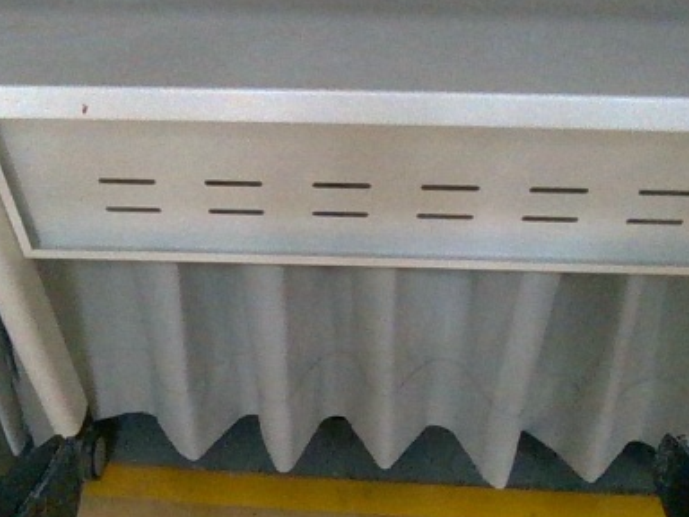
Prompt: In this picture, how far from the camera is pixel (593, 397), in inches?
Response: Roughly 29.8 inches

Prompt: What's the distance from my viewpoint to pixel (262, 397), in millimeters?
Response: Roughly 750 millimeters

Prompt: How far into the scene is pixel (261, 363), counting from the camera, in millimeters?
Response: Roughly 724 millimeters

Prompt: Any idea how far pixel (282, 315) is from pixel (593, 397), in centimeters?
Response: Roughly 33.8 centimeters

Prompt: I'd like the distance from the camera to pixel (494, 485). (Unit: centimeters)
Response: Roughly 79.9 centimeters

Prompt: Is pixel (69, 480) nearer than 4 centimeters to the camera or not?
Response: Nope

